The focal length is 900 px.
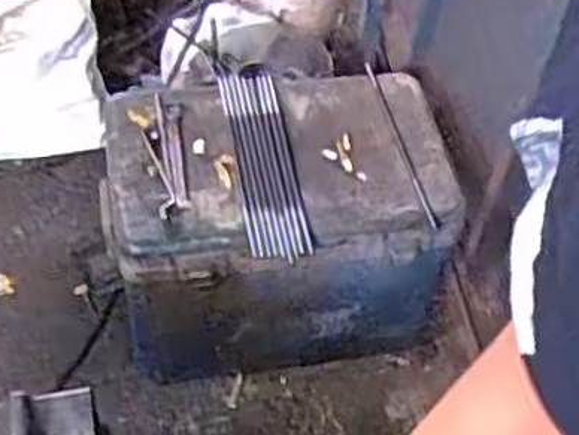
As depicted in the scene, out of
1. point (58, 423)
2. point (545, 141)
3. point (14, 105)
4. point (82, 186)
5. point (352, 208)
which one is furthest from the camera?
point (82, 186)

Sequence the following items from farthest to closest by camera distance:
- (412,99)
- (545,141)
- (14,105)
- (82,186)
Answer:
(82,186)
(14,105)
(412,99)
(545,141)

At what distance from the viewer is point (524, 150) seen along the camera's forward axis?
329 mm

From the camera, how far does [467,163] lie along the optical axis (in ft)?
4.604

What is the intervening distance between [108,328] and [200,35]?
0.592 meters

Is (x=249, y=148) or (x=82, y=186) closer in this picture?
(x=249, y=148)

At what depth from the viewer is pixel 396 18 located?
185.3 cm

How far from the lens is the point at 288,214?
4.128ft

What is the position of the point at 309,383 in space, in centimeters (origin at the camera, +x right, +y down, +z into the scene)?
(3.6, 28.3, 153.5)

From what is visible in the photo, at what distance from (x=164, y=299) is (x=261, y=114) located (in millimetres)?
318

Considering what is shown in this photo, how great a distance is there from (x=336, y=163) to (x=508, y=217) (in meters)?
0.305

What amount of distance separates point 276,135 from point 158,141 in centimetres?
17.4

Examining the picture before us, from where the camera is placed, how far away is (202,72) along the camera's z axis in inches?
66.93

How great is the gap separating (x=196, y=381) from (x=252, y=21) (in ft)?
2.391

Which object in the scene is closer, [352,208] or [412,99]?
[352,208]

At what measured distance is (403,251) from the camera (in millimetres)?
1291

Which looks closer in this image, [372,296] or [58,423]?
[58,423]

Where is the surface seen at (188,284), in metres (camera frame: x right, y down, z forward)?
(-0.140, 0.095, 1.287)

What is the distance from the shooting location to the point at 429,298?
4.869 ft

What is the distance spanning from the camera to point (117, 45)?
1.995 metres

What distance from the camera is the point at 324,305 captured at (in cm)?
141.9

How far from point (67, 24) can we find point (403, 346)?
85.9 centimetres

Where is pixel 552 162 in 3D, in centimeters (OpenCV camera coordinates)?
(9.5, -2.0, 31.8)
